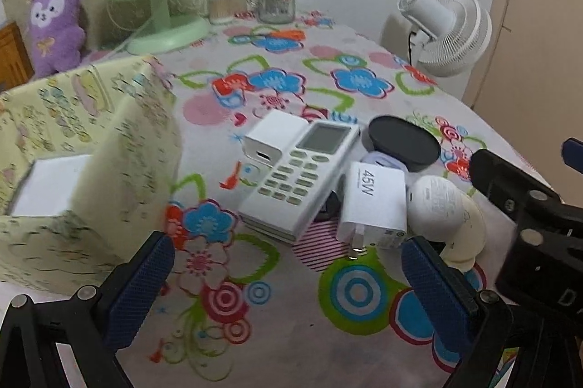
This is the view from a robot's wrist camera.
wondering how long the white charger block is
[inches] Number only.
2.1
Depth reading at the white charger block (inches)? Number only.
9.0
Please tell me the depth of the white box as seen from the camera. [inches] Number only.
7.9
